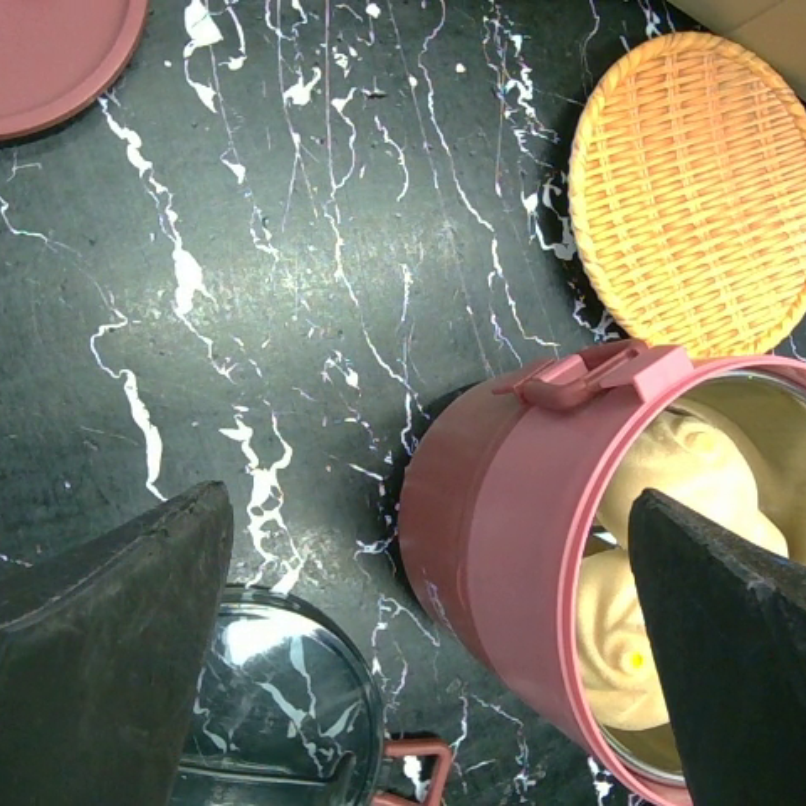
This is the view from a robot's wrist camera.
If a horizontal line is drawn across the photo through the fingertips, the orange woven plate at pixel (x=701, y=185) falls above it.
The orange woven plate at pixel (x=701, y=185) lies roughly 32.7 cm from the fingertips.
